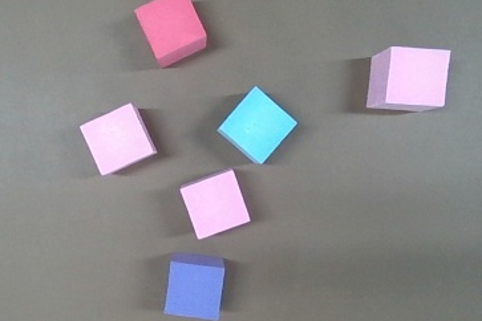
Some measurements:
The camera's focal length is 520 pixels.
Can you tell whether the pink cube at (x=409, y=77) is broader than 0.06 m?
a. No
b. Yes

b.

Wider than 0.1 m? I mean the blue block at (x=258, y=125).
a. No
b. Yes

a.

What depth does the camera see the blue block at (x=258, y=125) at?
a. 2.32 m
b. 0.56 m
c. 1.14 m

b.

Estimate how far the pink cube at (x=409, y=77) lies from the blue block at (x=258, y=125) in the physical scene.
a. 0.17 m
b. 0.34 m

a.

